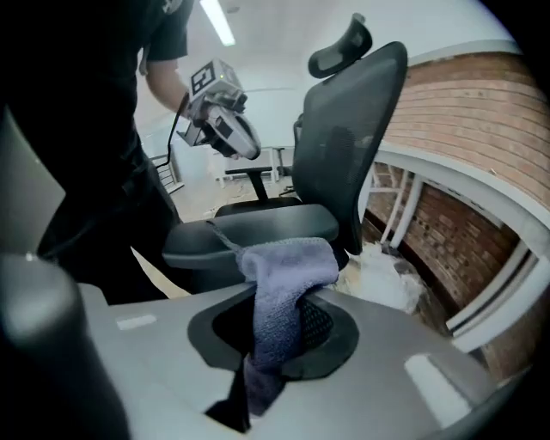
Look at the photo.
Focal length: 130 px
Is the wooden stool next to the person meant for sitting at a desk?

The seat next to the person is not a wooden stool but a dark office chair with a headrest.

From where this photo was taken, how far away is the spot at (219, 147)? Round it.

Approx. 0.23 metres.

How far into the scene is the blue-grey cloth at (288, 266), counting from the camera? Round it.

Approx. 0.10 metres.

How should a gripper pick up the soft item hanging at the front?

Pinch a fold gently and lift slowly.

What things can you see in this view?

I can see an office chair with a headrest, a cloth, a person in dark clothes holding a device, a brick wall, and a ceiling light.

